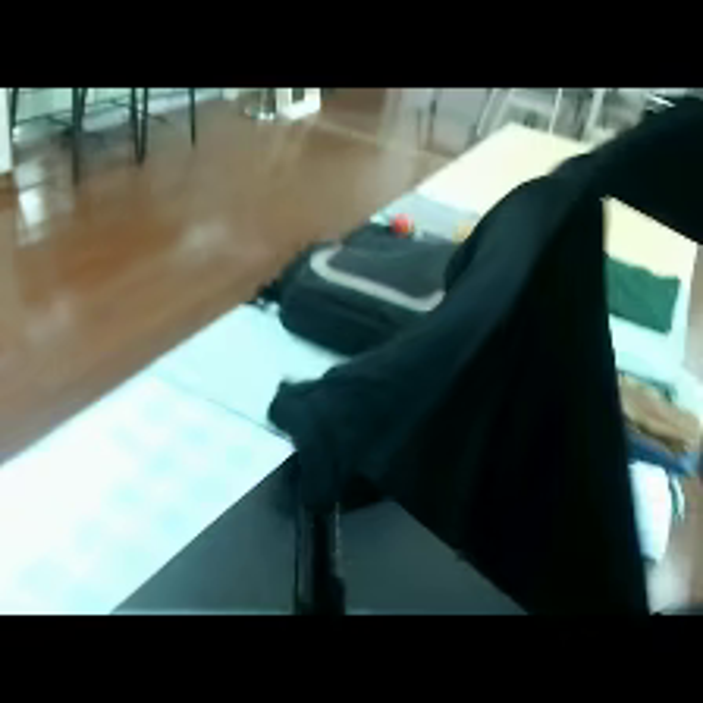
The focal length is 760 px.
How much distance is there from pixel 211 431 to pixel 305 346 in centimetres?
30.3

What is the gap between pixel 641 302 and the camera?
5.616 feet

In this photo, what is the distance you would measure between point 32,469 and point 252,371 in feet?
1.31

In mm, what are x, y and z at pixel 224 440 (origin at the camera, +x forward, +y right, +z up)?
(1114, -152, -114)

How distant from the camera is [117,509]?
0.96 m

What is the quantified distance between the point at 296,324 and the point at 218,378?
0.719 ft

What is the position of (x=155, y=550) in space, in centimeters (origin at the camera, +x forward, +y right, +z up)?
(92.1, -21.0, -22.9)

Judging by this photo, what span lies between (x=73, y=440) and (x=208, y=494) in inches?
8.23

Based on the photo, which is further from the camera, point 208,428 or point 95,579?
point 208,428

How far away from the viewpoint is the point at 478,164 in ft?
7.94

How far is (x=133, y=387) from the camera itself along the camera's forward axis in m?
1.17

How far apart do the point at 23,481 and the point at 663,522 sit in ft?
2.92

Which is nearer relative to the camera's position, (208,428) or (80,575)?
(80,575)

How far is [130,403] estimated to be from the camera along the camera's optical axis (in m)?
1.14

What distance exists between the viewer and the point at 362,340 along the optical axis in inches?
52.83

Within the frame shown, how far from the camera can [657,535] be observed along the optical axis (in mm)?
1074

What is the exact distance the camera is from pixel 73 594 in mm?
849

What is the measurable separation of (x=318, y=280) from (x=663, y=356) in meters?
0.73

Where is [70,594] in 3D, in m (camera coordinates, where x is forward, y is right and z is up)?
(0.848, -0.289, -0.260)

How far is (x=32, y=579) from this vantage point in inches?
33.70
